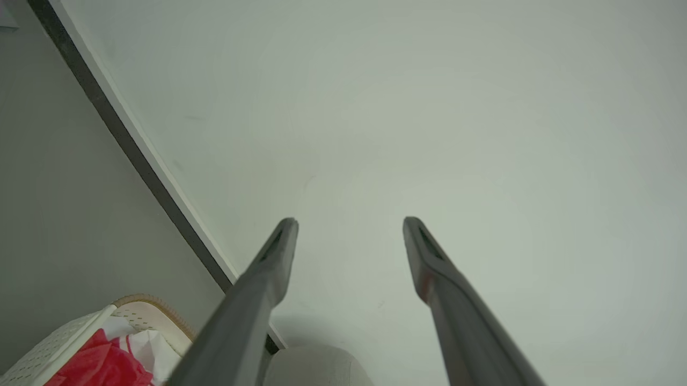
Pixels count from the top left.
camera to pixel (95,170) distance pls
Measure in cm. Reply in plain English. Estimated at 51.3 cm.
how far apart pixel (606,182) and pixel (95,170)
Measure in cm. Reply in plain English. About 111.2 cm.
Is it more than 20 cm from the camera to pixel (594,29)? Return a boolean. True
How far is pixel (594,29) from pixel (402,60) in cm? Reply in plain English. Looks like 35.5 cm.
